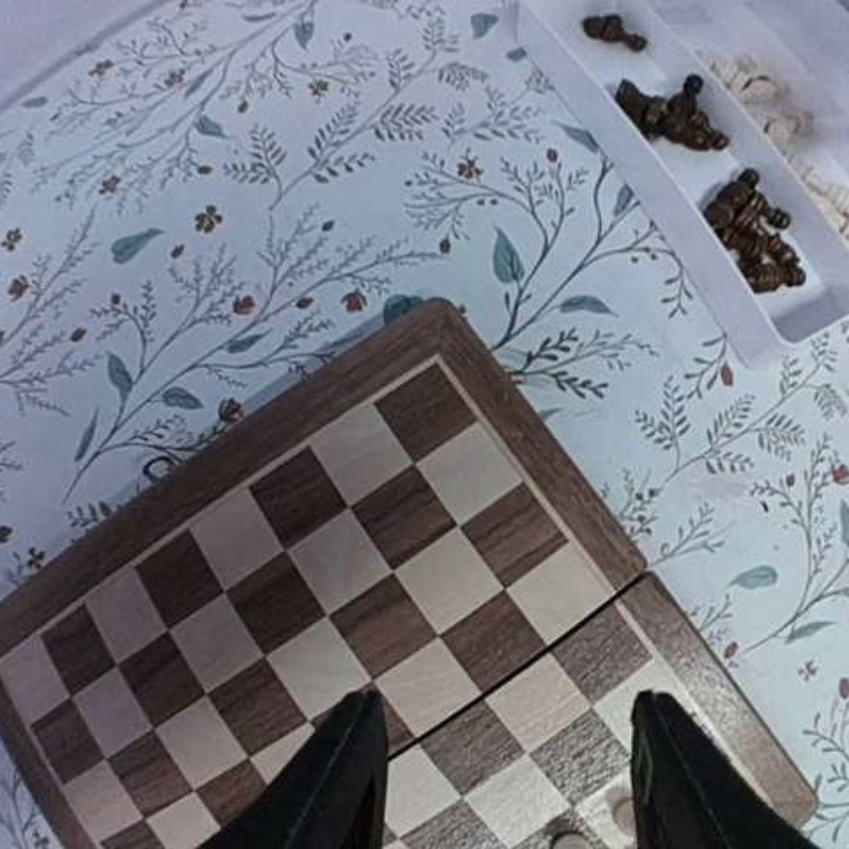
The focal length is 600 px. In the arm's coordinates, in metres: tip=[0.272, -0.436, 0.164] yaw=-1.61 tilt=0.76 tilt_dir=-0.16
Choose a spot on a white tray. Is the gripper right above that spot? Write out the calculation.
White tray: pixel (825, 301)
Where the gripper would land: (472, 657)
Gap right in the picture ≈ 0.192 m
Gap up in the picture ≈ 0.172 m
Picture right, in the arm's axes = (cos(yaw), sin(yaw)) = (cos(-1.61), sin(-1.61)) = (-0.039, -0.999)
Picture up, in the arm's axes = (-sin(yaw), cos(yaw)) = (0.999, -0.039)
Move = gap right · picture right + gap up · picture up = 0.192 · (-0.039, -0.999) + 0.172 · (0.999, -0.039) = (0.164, -0.199) m
Target = tip + move = (0.272, -0.436) + (0.164, -0.199) = (0.436, -0.635) m
Distance to move = √(0.164² + (-0.199)²) = 0.258 m
Lined up (within 0.02 m)? 0.258 ≥ 0.02, so no
